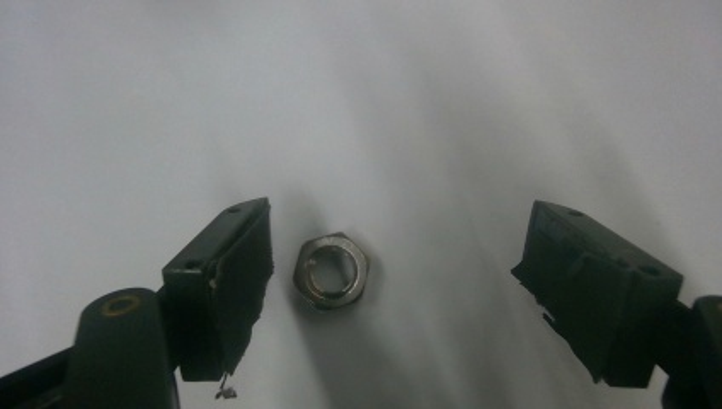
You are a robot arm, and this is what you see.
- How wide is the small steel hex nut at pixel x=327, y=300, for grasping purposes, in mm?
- My estimate is 22 mm.
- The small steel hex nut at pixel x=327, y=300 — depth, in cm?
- Looks like 10.7 cm.
